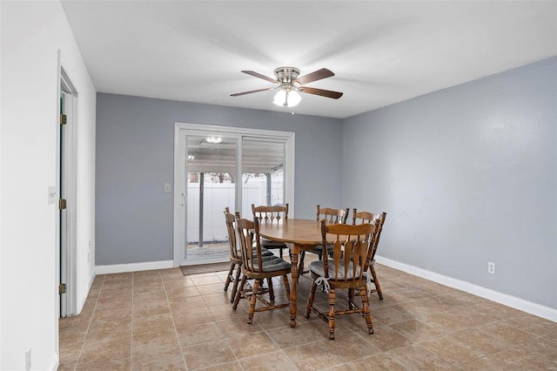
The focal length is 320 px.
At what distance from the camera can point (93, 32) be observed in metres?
2.50

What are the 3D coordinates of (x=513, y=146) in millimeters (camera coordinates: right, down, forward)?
(2306, -379, 3131)

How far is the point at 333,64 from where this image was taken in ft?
10.1

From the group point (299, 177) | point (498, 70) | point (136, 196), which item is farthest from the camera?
point (299, 177)

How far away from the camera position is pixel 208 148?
4.77m

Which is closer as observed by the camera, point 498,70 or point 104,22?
point 104,22

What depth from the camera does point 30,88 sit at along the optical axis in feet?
5.07

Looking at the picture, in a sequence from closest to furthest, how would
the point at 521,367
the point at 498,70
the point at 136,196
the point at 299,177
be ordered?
the point at 521,367 → the point at 498,70 → the point at 136,196 → the point at 299,177

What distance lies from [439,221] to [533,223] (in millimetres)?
1014

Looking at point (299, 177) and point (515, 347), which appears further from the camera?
point (299, 177)

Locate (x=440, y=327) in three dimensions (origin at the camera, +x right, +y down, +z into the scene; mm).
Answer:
(1345, 1172, 2648)

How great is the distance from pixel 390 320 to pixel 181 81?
10.7ft

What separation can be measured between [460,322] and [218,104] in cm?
391

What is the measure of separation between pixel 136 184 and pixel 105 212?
51 centimetres

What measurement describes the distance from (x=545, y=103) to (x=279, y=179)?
349 cm

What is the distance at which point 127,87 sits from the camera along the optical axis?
388 centimetres

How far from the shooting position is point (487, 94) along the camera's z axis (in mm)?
3375

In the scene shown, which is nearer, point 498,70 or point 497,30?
point 497,30

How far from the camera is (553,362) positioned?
213 cm

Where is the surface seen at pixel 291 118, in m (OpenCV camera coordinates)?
(0.21, -1.11, 5.26)

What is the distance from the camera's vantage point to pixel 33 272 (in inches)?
63.4

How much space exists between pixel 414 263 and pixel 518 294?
125cm

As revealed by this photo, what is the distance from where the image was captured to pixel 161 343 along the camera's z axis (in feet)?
7.70
